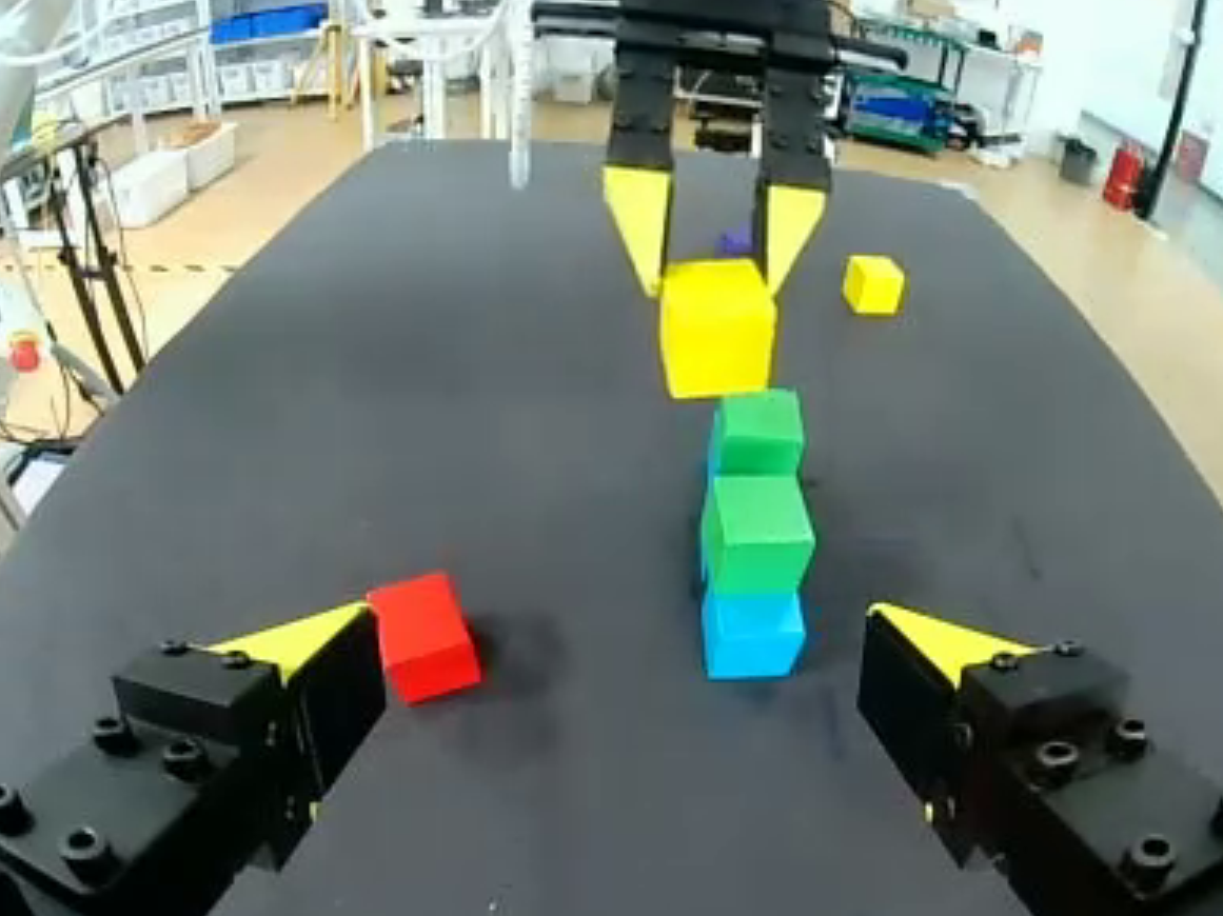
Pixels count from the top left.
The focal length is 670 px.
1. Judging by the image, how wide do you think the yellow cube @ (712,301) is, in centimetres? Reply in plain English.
The yellow cube @ (712,301) is approximately 3.3 centimetres in width.
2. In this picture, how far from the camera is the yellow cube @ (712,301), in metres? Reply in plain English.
Relative to the camera, the yellow cube @ (712,301) sits at a depth of 0.189 metres.
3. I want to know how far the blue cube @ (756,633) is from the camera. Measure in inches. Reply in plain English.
The range from the camera to the blue cube @ (756,633) is 8.2 inches.
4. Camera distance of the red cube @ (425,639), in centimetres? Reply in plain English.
The red cube @ (425,639) appears at a camera distance of 19.2 centimetres.
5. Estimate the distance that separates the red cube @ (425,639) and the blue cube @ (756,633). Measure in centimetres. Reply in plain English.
The 3D distance between the red cube @ (425,639) and the blue cube @ (756,633) comes to 10.7 centimetres.
